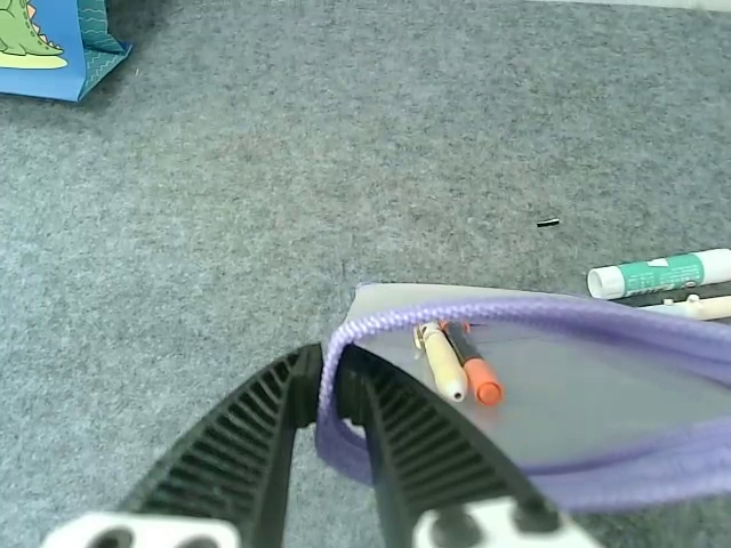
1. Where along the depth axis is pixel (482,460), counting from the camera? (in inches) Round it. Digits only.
4
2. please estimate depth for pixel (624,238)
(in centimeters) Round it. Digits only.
29
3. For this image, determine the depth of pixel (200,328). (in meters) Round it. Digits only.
0.27
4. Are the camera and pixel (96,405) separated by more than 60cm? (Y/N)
N.
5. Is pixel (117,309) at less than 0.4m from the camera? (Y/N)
Y.
